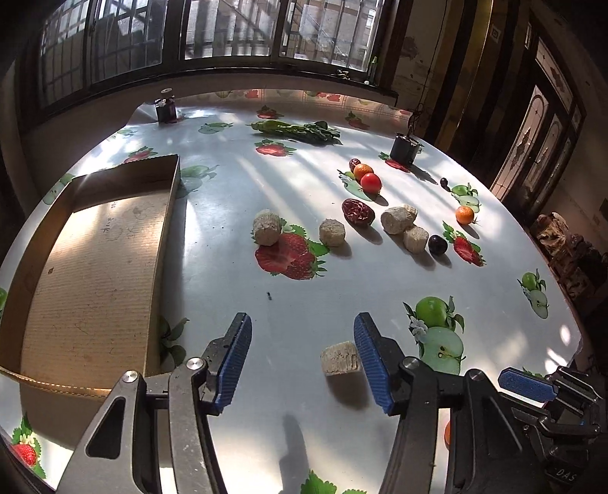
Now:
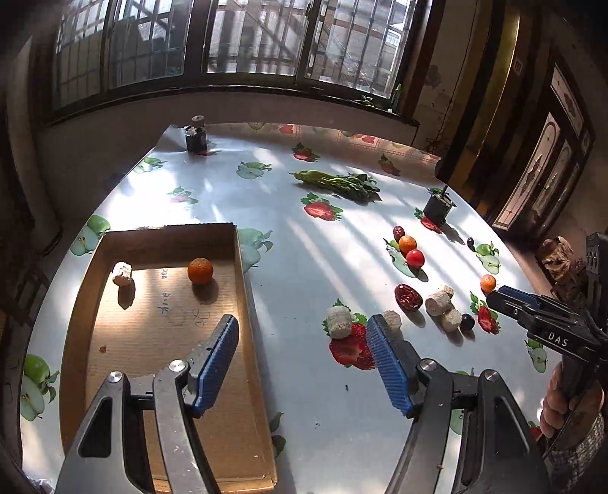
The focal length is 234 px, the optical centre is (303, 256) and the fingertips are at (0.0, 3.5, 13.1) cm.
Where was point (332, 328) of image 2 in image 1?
[255, 230]
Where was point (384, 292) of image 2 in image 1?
[330, 209]
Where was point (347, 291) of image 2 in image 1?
[285, 206]
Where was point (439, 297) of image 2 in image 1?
[396, 211]
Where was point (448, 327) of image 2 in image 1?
[413, 246]
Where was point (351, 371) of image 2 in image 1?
[278, 279]
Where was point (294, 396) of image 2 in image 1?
[206, 302]
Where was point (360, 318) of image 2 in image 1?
[297, 229]
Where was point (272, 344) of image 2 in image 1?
[193, 251]
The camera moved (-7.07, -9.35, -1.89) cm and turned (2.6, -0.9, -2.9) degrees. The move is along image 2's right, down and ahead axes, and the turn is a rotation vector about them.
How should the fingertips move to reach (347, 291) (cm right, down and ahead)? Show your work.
Match in image 1: (285, 206)
Lens distortion: small
With the camera's turn undone = (285, 206) rotated by (-2.6, 0.9, 2.9) degrees = (291, 216)
Parallax in y = 216 - 291 = -75 px
Pixels from centre = 216 - 256 = -40 px
Depth = (focal length * move down - pixels from centre * move ahead) / parallax = (234 * (-9.35) - (-40) * (-1.89)) / (-75) = (-2187.9 - 75.6) / (-75) = -2263.5 / (-75) = 30.2 cm
Right of the camera = (x - centre x) * depth / focal length = (347 - 303) * 30.2 / 234 = 5.7 cm
Down from the camera = (y - centre y) * depth / focal length = (291 - 256) * 30.2 / 234 = 4.5 cm
From the fingertips = (right, down, depth) - fingertips = (5.7, 4.5, 30.2) - (0.0, 3.5, 13.1) = (5.7, 1.0, 17.1) cm
Between the fingers? no
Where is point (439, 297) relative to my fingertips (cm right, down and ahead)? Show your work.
Match in image 1: (396, 211)
Lens distortion: too large to triangulate
Depth ~ 27.9 cm
Right of the camera ~ 18.8 cm
Down from the camera ~ 5.7 cm
From the fingertips = (right, down, depth) - fingertips = (18.8, 5.7, 27.9) - (0.0, 3.5, 13.1) = (18.8, 2.2, 14.8) cm
Between the fingers? no
